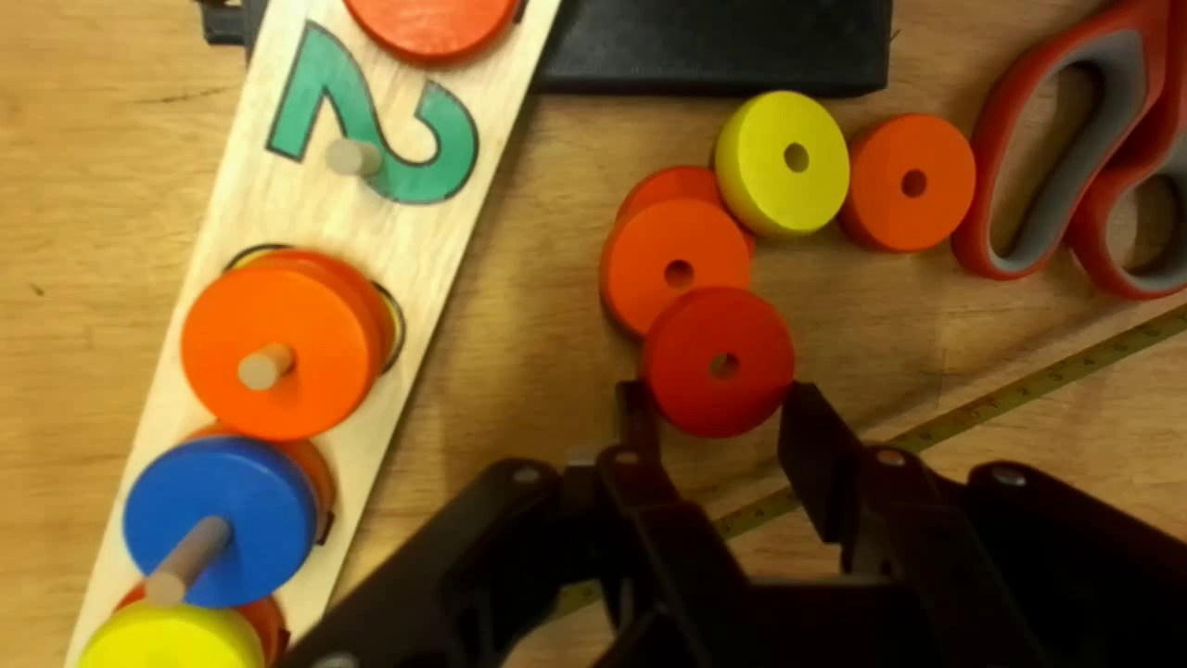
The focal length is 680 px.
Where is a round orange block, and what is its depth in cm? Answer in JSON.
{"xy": [714, 339], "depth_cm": 15.8}
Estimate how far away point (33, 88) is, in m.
0.157
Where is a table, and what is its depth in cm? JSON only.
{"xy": [927, 319], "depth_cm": 19.8}
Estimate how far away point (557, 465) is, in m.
0.190
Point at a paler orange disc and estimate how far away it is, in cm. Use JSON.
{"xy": [664, 240], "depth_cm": 16.3}
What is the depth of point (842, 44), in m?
0.166
